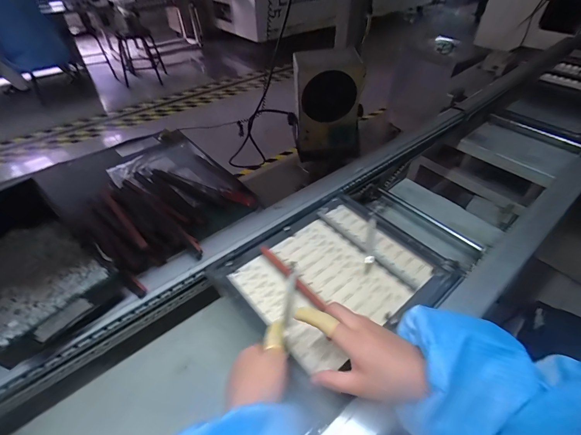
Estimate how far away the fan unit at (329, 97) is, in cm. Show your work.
Opposite edges: (329, 48), (334, 157)
Physical size ≈ 25.9 cm
Size in pixels = √((334 − 329)² + (157 − 48)²) = 109 px
Focal length ≈ 300 px
Distance = focal length × physical size / size in pixels = 300 × 25.9 / 109 = 71.3 cm
